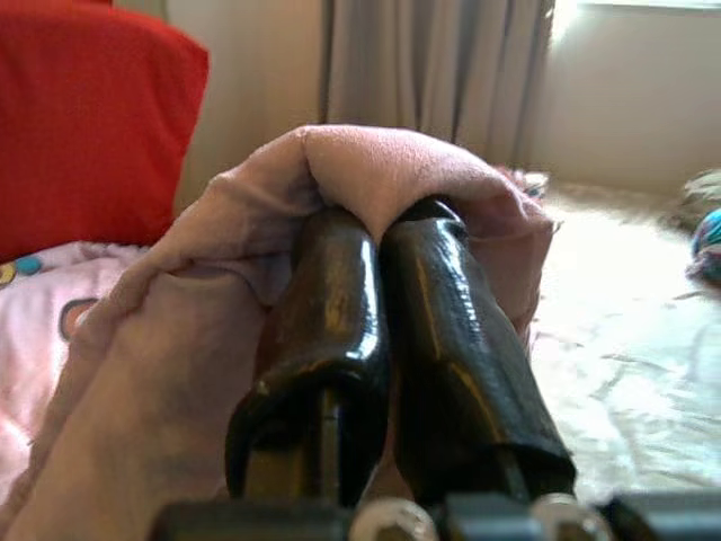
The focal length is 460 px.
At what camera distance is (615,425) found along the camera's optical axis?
615 millimetres

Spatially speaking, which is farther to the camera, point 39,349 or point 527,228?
point 39,349

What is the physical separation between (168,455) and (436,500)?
5.8 centimetres

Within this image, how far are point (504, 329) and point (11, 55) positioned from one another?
66.8cm

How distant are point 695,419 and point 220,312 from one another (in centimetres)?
79.0

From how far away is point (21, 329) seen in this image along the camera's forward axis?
55.2 cm

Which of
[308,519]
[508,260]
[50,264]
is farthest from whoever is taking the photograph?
[50,264]

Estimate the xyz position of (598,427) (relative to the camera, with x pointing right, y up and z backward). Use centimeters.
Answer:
(33.8, -22.2, -61.0)

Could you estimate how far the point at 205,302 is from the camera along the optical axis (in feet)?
0.305

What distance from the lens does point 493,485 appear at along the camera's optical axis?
0.065 m

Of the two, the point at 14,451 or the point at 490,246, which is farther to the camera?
the point at 14,451

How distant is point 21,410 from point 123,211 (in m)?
0.443

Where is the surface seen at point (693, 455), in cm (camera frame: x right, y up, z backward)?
(45.0, -25.0, -58.5)

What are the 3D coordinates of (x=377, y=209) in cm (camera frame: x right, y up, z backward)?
(0.4, 1.0, -7.4)

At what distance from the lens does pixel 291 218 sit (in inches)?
3.48

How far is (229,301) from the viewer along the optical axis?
9.3 centimetres

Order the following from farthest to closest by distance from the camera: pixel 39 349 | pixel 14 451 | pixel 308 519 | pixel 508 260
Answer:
pixel 39 349
pixel 14 451
pixel 508 260
pixel 308 519

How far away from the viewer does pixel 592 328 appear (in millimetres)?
813

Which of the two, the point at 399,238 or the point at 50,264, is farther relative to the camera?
the point at 50,264

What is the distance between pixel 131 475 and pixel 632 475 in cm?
63.6

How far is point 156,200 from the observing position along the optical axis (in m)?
0.860

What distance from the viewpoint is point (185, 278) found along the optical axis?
9.3cm

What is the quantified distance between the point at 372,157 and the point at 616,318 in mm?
929
